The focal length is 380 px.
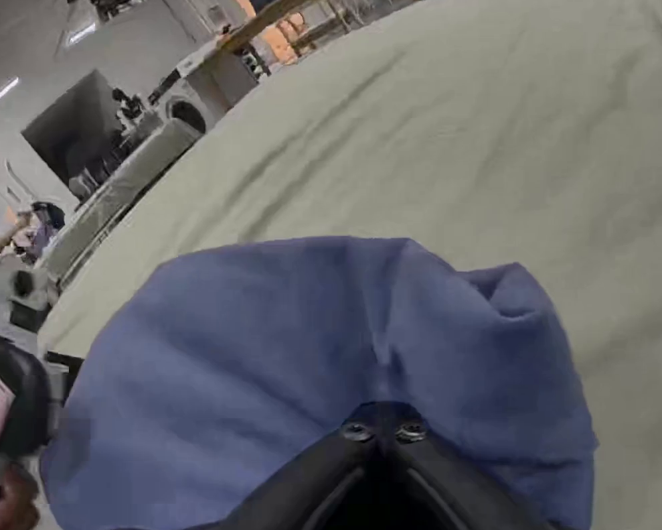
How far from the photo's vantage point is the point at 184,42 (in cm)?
672.9

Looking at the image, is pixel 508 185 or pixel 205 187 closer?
pixel 508 185

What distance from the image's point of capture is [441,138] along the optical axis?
24.1 cm

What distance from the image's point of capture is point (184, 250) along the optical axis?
400 millimetres

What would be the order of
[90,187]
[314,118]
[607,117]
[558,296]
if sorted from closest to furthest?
[558,296] → [607,117] → [314,118] → [90,187]

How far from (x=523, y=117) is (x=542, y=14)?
24.0 centimetres

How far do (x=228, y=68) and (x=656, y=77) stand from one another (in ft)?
9.609

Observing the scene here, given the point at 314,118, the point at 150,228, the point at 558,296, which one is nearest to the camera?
the point at 558,296

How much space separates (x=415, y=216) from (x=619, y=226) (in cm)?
10.6

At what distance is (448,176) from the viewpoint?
207 mm

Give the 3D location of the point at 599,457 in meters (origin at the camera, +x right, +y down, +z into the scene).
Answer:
(0.072, 0.055, 0.078)

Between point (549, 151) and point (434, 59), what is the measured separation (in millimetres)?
264

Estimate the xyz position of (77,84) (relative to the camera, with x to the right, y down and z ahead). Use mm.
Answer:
(-4832, -3184, 5604)

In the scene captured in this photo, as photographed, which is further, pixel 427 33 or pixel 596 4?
pixel 427 33

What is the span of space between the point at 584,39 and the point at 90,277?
939mm

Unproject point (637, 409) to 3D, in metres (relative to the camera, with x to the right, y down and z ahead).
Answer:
(0.085, 0.043, 0.079)

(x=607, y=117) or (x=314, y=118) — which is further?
(x=314, y=118)

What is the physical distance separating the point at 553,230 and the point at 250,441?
0.167 m

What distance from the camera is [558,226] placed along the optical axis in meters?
0.138

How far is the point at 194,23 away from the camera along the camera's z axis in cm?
662.6

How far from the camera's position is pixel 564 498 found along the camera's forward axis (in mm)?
81

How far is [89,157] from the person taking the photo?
6.246 m

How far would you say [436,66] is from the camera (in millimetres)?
350
